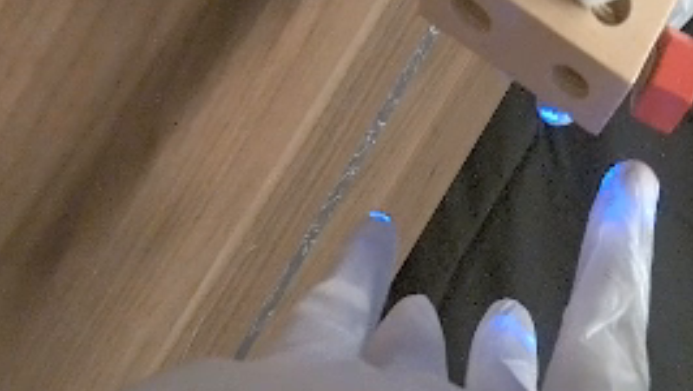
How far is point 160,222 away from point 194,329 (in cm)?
8.4

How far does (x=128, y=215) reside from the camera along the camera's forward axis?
25.9 cm

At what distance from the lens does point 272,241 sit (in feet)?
1.193

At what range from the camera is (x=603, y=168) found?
1.964ft

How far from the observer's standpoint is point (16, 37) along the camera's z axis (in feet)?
0.636

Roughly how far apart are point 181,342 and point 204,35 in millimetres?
157

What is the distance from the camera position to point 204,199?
0.963 feet

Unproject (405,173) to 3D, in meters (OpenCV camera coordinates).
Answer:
(0.049, -0.016, 0.492)

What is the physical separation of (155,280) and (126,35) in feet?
0.362

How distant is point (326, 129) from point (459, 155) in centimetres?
28.3

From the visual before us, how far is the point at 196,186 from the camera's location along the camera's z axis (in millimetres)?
285

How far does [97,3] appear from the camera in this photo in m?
0.206

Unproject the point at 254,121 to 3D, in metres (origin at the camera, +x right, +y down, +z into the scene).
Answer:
(-0.036, -0.028, 0.295)

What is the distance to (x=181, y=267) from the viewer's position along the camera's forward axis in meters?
0.304

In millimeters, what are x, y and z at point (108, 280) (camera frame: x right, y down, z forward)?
(-88, 34, 269)

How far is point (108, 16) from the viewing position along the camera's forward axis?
21.2 centimetres

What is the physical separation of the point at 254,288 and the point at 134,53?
0.572 feet
